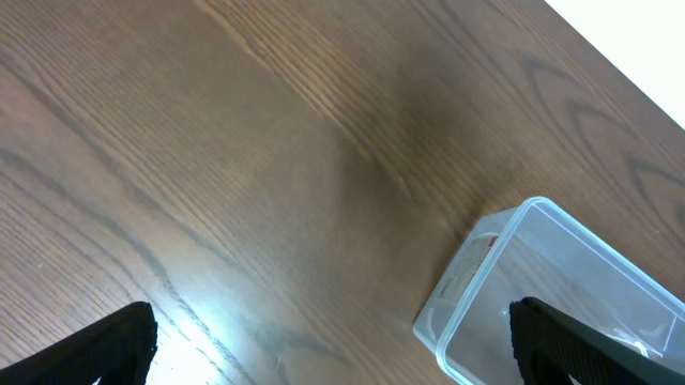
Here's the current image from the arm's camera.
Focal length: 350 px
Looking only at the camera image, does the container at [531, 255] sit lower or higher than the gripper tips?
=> Higher
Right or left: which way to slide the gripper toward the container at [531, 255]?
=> Right
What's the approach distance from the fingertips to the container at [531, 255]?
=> Approximately 0.275 metres
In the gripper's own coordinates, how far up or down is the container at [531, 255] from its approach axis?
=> Down 0.182 metres
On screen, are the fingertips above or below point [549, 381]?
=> Above
